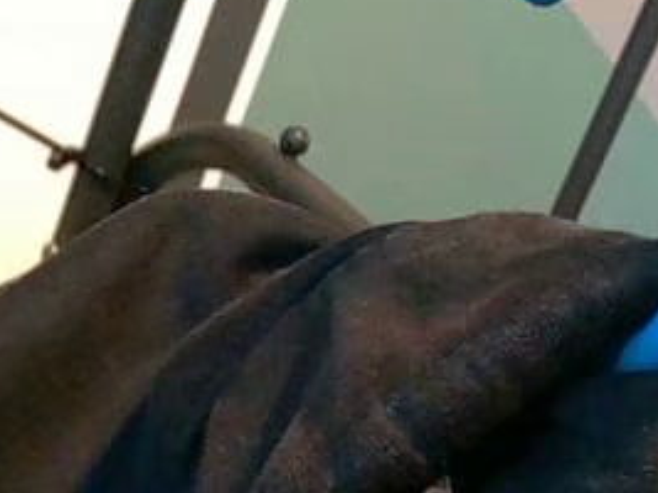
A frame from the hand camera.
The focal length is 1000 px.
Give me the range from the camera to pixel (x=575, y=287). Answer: around 7.9 centimetres
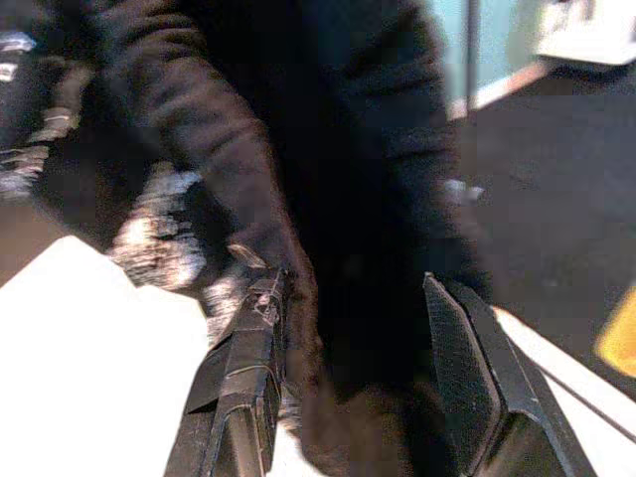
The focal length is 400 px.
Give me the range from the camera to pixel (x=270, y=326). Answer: around 8.2 centimetres
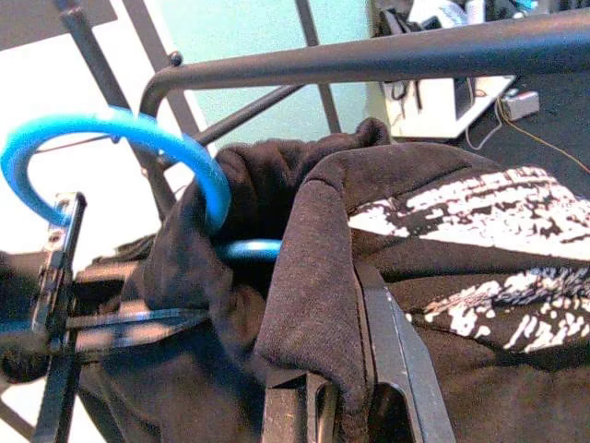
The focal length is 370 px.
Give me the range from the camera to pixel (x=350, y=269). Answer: around 8.5 centimetres
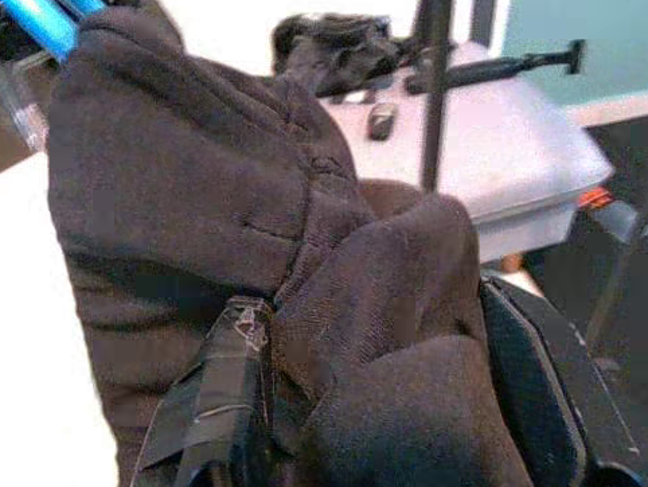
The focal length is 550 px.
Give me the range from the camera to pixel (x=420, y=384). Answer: around 7.4 centimetres
